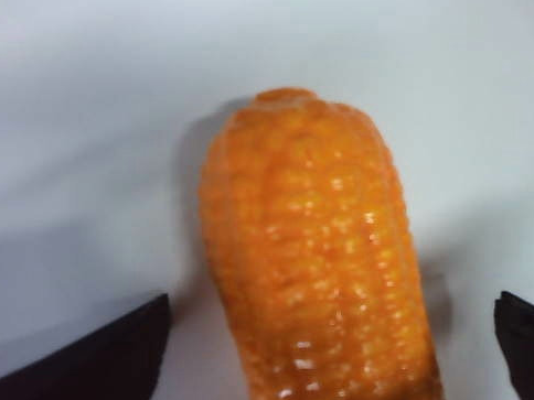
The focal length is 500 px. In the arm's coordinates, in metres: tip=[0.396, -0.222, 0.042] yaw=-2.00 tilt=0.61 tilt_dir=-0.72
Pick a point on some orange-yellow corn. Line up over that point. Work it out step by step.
Orange-yellow corn: pixel (326, 310)
Where the gripper would land: (333, 311)
Offset right in the image: about -0.007 m
Offset up in the image: about -0.001 m
Image right, in the arm's axes = (cos(yaw), sin(yaw)) = (cos(-2.00), sin(-2.00)) = (-0.416, -0.909)
Image up, in the arm's axes = (-sin(yaw), cos(yaw)) = (0.909, -0.416)
Move = offset right * image right + offset up * image up = -0.007 * (-0.416, -0.909) + (-0.001) * (0.909, -0.416) = (0.002, 0.007) m
Target = tip + move = (0.396, -0.222) + (0.002, 0.007) = (0.398, -0.215) m
Length of the move = sqrt(0.002^2 + 0.007^2) = 0.007 m
Lined up before the move (within 0.02 m)? 0.007 < 0.02, so yes
